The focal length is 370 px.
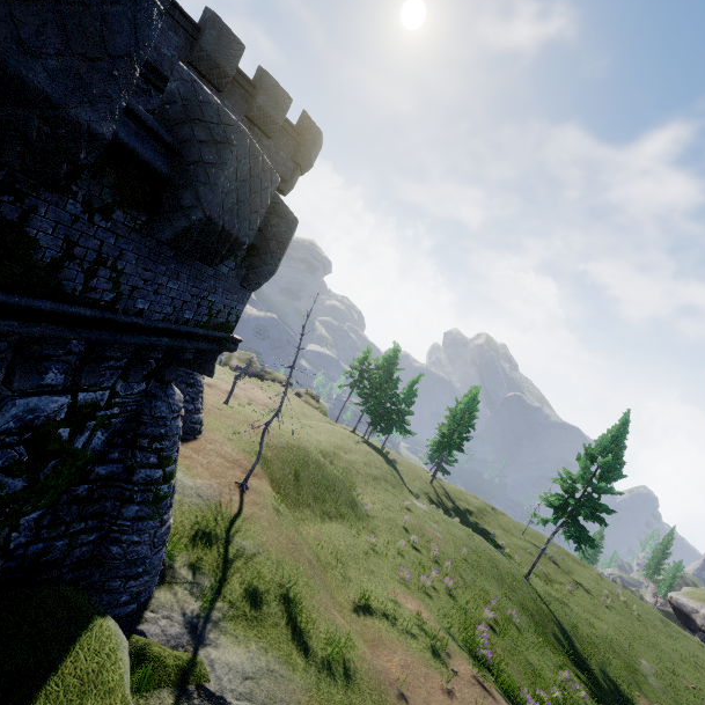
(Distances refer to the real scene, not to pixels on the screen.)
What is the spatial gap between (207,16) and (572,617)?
136 ft

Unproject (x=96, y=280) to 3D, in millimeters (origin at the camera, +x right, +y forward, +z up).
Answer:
(-3311, 4748, 926)

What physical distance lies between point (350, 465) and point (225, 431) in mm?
13785

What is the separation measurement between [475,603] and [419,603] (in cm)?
642

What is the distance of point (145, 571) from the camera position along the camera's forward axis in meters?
8.17

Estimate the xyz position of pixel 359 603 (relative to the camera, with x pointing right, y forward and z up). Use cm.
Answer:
(26, 1413, -964)

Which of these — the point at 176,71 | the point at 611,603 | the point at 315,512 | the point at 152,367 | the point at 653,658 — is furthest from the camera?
the point at 611,603

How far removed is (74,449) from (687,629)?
69.5 m

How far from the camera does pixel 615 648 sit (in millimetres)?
27360

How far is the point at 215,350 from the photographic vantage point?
8.57m

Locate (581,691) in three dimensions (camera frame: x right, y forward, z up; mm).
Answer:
(11925, 19330, -17678)

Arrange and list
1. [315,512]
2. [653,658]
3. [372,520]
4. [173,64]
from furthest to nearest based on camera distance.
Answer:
[653,658] > [372,520] > [315,512] > [173,64]

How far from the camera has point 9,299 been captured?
3.83 m

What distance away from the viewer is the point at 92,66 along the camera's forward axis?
2.95m

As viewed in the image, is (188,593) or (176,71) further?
(188,593)

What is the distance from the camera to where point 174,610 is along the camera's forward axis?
8.92 m

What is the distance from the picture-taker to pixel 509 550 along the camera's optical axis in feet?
123

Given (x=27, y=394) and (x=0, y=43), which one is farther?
(x=27, y=394)

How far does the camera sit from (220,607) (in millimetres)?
9683

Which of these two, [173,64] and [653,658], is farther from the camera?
[653,658]

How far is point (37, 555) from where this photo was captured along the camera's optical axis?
6597 millimetres

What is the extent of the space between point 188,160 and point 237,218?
3.16ft

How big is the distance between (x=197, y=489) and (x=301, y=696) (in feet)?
23.7
